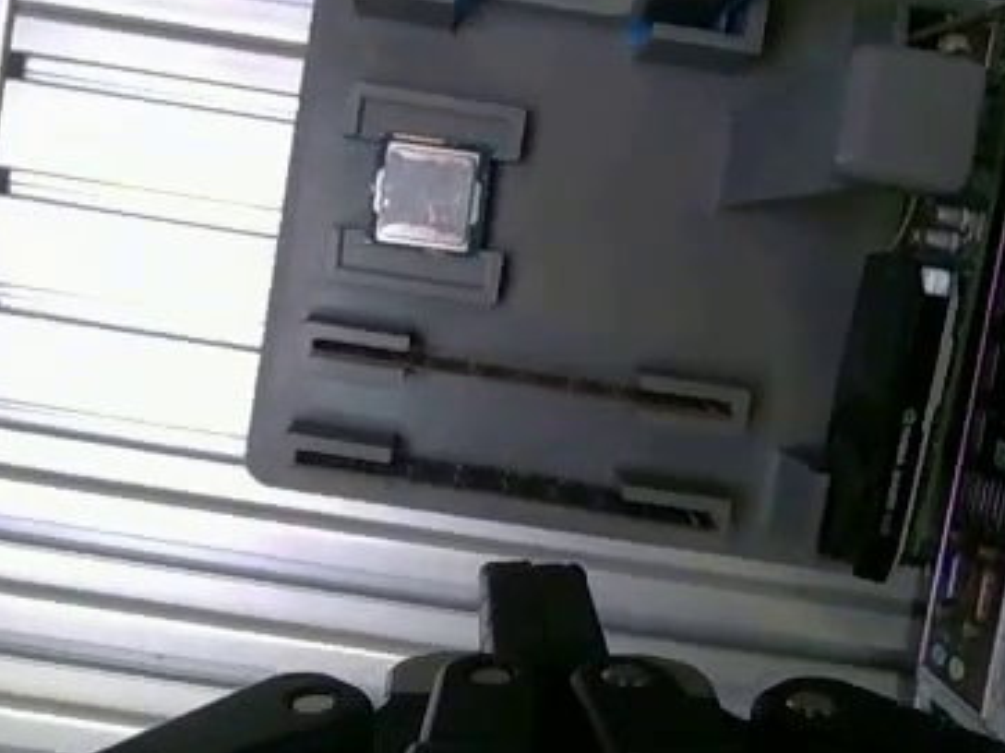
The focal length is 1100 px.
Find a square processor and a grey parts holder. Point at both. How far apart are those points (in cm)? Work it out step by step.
Square processor: pixel (427, 178), depth ~ 35.0 cm
Grey parts holder: pixel (604, 372), depth ~ 36.4 cm
Difference in the image plane ~ 8.6 cm
Depth difference = 36.4 - 35.0 = 1.4 cm
Distance = sqrt(difference in the image plane**2 + depth difference**2) = sqrt(8.6**2 + 1.4**2) = 8.7 cm
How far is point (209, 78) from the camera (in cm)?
36.7
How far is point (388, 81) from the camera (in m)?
0.36
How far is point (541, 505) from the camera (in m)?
0.36
